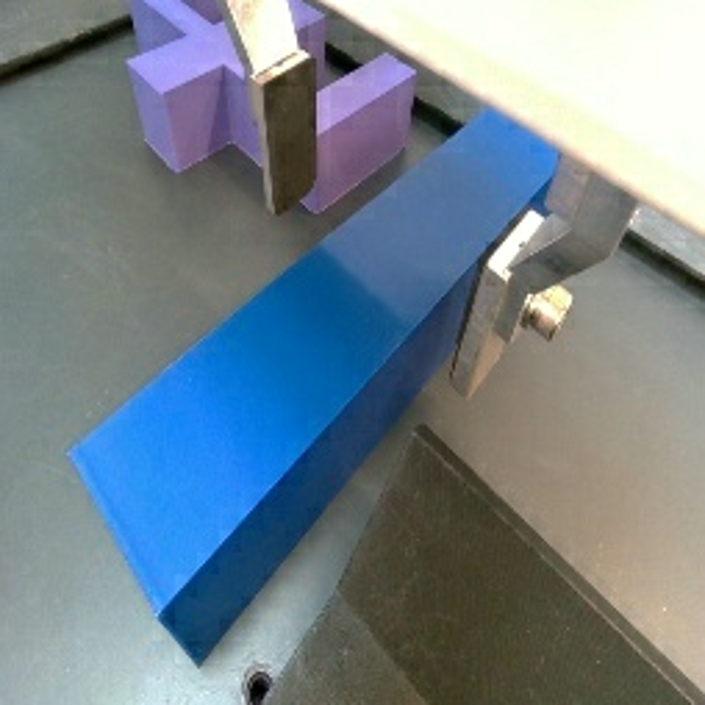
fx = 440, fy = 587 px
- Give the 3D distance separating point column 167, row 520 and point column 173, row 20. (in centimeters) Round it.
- About 21 centimeters
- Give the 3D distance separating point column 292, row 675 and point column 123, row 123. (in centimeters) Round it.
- About 22 centimeters
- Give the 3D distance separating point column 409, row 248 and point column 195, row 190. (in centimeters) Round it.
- About 12 centimeters
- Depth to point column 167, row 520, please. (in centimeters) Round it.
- About 9 centimeters
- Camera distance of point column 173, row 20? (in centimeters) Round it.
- About 22 centimeters
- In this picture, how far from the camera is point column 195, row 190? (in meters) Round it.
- About 0.20 meters
